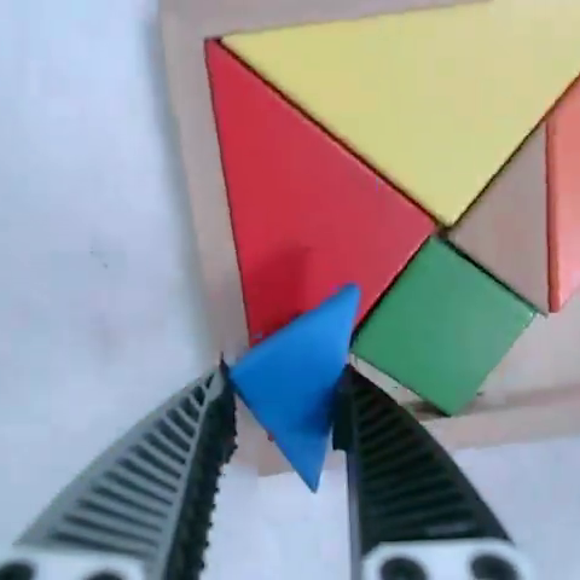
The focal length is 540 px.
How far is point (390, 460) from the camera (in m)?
0.096
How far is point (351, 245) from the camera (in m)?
0.133
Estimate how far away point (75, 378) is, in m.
0.149
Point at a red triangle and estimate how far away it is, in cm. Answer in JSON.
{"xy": [300, 212], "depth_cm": 13.1}
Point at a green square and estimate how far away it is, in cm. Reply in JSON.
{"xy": [440, 325], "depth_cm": 13.8}
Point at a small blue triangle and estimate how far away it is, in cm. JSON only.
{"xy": [295, 375], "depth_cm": 11.5}
